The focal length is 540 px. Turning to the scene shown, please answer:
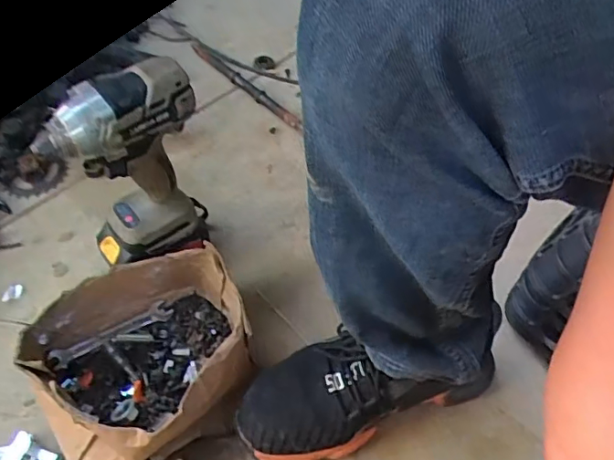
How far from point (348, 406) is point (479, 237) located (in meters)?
0.262

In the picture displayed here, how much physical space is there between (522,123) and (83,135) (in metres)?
0.384

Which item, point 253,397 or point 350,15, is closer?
point 350,15

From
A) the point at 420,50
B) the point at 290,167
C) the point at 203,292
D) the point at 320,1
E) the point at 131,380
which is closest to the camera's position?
the point at 420,50

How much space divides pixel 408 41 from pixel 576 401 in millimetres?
160

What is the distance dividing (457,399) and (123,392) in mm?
342

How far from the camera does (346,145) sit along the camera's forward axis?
0.237 meters

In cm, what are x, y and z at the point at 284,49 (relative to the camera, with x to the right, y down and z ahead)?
(-3.9, -31.6, 94.0)

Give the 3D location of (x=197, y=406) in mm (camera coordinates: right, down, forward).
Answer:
(-96, 156, 473)

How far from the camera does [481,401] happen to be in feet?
1.860

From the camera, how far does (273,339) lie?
0.644 meters

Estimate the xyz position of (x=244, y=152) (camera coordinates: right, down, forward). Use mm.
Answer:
(-94, -116, 803)

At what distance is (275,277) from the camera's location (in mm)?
665

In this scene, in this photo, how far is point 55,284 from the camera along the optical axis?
649 millimetres

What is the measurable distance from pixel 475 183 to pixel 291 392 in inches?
12.92

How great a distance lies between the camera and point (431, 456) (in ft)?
1.762

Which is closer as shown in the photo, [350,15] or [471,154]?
[350,15]

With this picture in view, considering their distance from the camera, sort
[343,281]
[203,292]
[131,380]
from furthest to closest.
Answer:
[203,292] > [131,380] > [343,281]

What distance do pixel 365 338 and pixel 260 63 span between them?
0.654 metres

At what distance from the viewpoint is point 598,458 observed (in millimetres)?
215

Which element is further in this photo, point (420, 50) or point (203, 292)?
point (203, 292)

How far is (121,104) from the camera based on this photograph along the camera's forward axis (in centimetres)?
47.0

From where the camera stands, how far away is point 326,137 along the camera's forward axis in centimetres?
24.2
